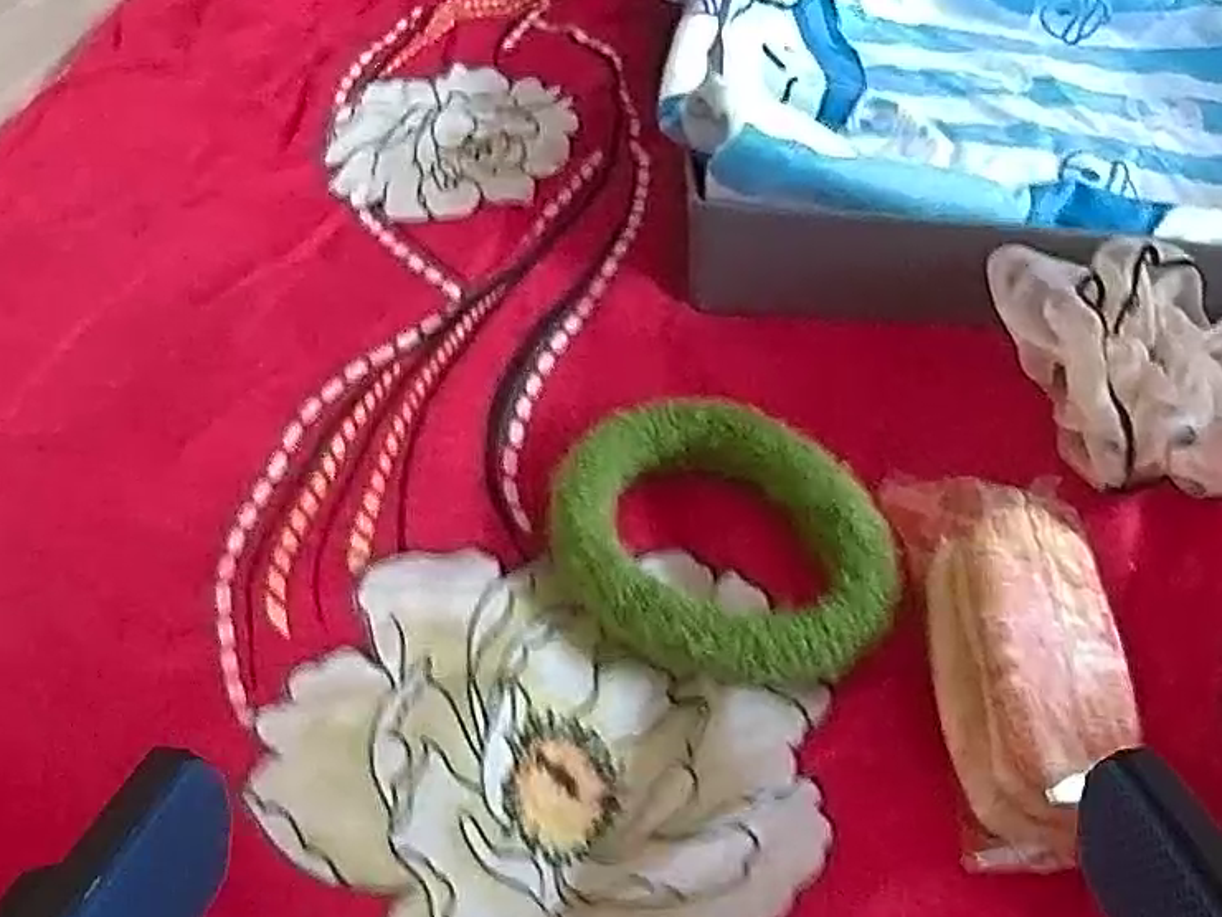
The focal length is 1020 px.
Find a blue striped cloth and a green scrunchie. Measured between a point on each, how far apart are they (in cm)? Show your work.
Blue striped cloth: at (894, 42), depth ≈ 41.8 cm
Green scrunchie: at (803, 645), depth ≈ 21.1 cm
Offset in the image plane ≈ 23.6 cm
Depth offset = 41.8 − 21.1 = 20.7 cm
Straight-line distance = √(offset in the image plane² + depth offset²) = √(23.6² + 20.7²) = 31.4 cm
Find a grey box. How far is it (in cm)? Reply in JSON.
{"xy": [757, 256], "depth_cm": 28.4}
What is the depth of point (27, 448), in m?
0.23
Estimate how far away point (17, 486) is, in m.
0.22
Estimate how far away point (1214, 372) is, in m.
0.23
